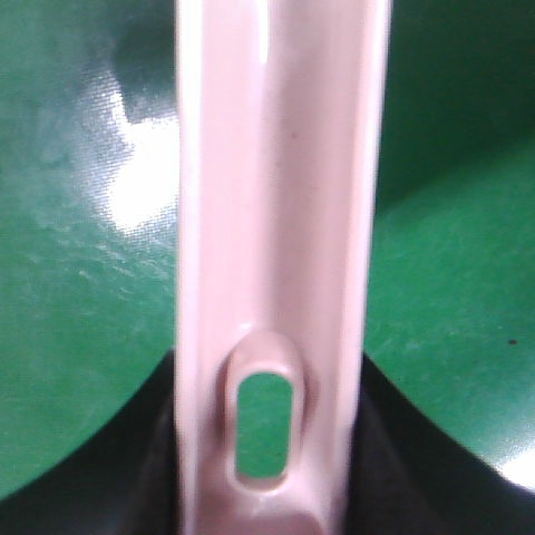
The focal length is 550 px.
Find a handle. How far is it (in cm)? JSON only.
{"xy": [280, 77], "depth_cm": 11.1}
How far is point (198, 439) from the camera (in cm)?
8.1
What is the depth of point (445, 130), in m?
0.159
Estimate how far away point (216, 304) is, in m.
0.106
